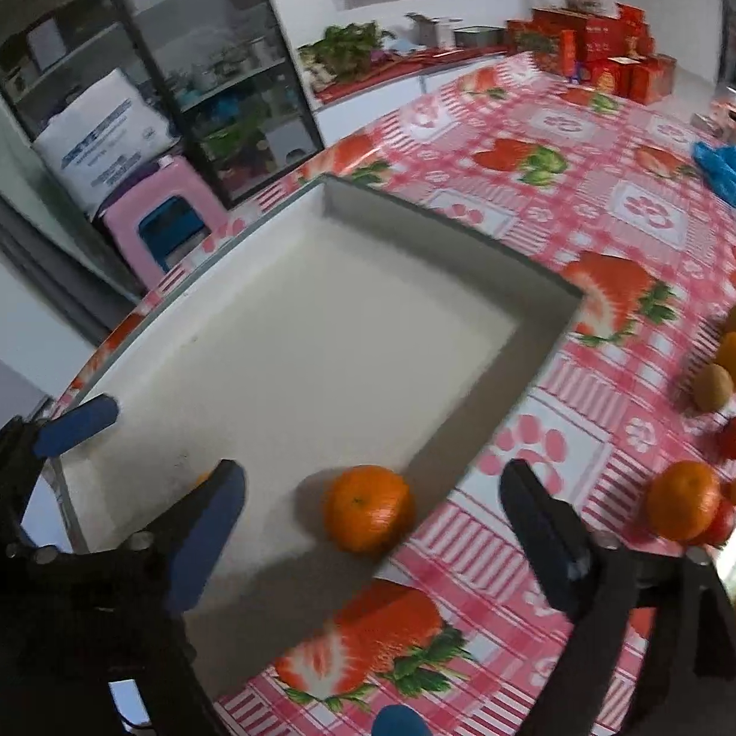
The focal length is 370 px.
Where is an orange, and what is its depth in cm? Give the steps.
Location: (368, 509)
Endpoints: (322, 504), (415, 517)
Span in the image = sqrt((415 - 322)**2 + (517 - 504)**2) = 94 px
Real span ~ 3.7 cm
Depth = focal length * real span / span in the image = 370 * 3.7 / 94 = 14.6 cm
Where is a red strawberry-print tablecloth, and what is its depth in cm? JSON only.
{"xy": [590, 210], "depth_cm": 23.6}
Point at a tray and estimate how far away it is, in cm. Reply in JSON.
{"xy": [320, 318], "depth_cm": 22.8}
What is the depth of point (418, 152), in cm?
31.2
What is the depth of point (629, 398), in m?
0.162
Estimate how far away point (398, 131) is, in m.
0.310
